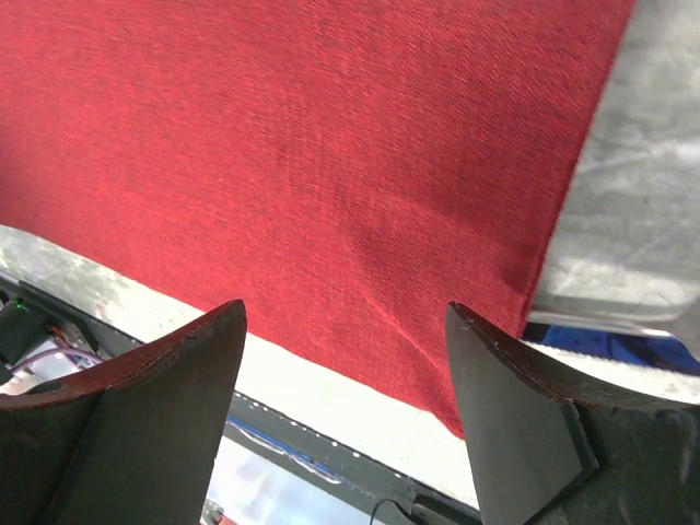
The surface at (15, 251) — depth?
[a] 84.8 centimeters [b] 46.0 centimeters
[b] 46.0 centimeters
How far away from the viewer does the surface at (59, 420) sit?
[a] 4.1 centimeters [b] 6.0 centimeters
[b] 6.0 centimeters
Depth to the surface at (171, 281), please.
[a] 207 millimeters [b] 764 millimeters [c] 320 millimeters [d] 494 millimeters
[c] 320 millimeters
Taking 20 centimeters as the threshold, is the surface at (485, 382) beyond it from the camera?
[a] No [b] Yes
[a] No
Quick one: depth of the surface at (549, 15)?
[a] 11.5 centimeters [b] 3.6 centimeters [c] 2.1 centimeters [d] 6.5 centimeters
[a] 11.5 centimeters
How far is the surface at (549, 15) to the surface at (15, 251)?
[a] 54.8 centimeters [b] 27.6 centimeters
[a] 54.8 centimeters
